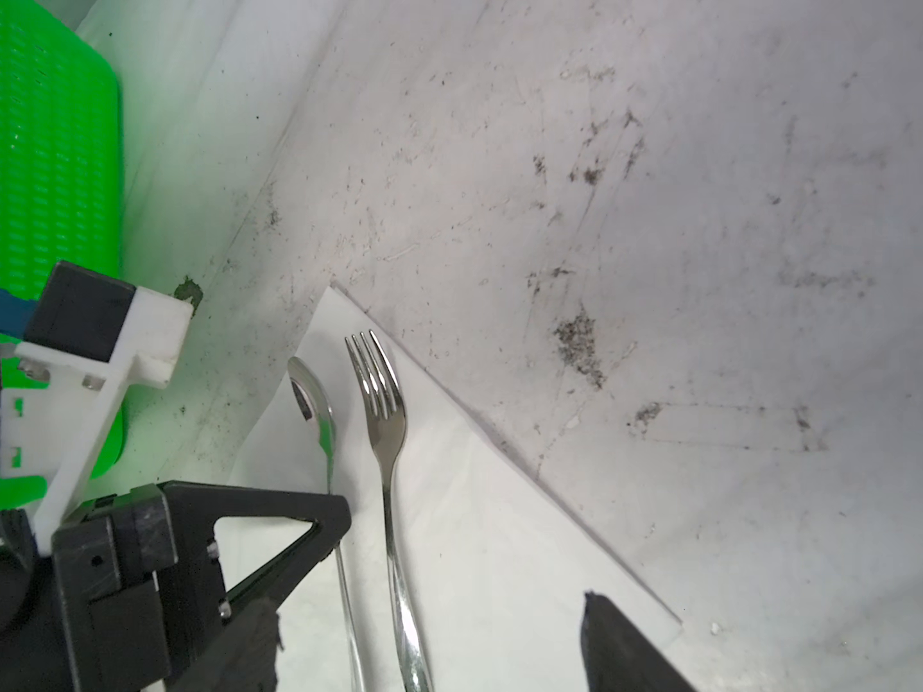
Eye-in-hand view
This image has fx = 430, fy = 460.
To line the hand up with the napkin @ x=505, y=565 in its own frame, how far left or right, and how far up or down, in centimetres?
right 3.5 cm, down 5.8 cm

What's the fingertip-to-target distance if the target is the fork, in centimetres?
approx. 12.9 cm

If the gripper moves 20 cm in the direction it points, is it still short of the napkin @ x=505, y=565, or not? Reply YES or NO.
NO

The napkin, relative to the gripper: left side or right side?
right

